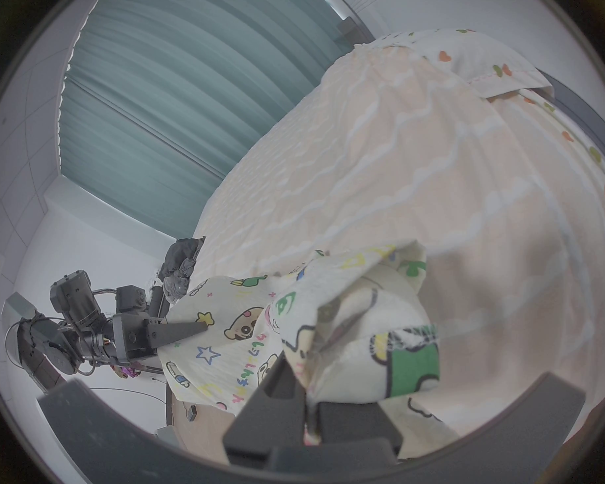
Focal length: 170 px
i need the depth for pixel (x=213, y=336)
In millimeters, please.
152

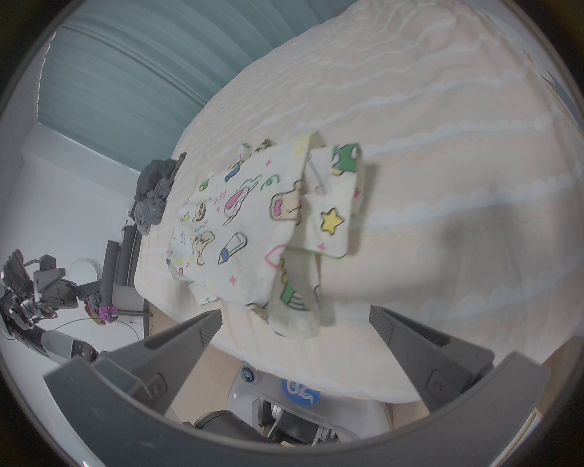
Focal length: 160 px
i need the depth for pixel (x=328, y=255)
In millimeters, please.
125

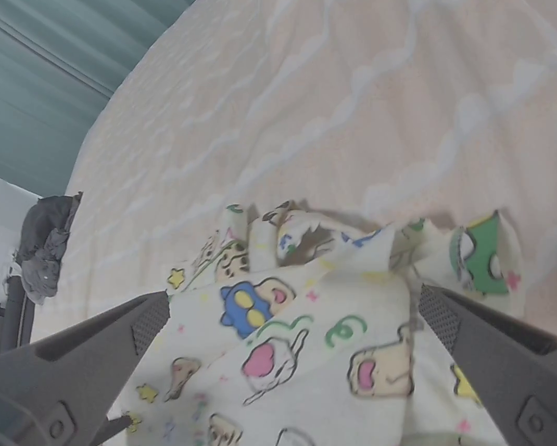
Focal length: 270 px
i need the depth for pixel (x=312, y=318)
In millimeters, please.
145

